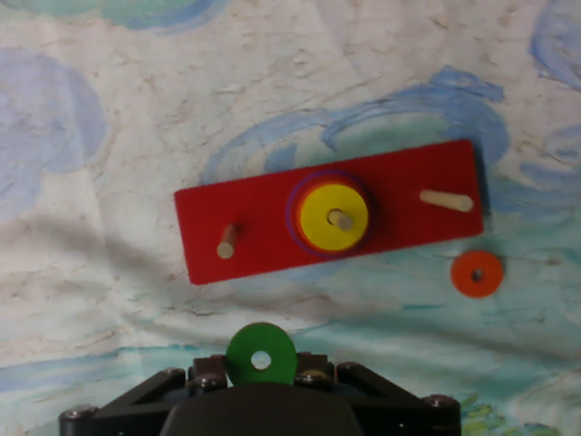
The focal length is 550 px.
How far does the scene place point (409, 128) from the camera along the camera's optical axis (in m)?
0.336

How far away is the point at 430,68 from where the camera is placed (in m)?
0.333

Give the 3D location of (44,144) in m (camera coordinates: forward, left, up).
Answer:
(0.324, 0.148, 0.044)

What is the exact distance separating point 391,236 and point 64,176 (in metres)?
0.201

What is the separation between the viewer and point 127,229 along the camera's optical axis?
331 mm

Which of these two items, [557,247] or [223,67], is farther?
[557,247]

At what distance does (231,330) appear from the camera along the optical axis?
0.339 meters

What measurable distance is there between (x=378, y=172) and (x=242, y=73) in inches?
3.97

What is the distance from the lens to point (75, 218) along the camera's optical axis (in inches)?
12.92

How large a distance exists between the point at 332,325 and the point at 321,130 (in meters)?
0.121

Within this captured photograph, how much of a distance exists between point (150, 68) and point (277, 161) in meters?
0.094

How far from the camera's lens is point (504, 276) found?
0.347 meters

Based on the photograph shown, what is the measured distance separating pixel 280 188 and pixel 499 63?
0.152 meters

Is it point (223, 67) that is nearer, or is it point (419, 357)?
point (223, 67)

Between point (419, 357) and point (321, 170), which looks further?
point (419, 357)

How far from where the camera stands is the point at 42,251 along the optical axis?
32.8 cm

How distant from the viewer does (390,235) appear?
33.3 centimetres

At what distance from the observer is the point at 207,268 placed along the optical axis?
0.329 meters

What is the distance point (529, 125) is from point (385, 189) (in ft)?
0.319

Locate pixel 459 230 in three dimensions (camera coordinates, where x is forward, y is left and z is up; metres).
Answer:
(0.334, -0.101, -0.008)

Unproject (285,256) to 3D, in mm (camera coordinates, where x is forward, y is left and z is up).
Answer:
(330, 3, -23)
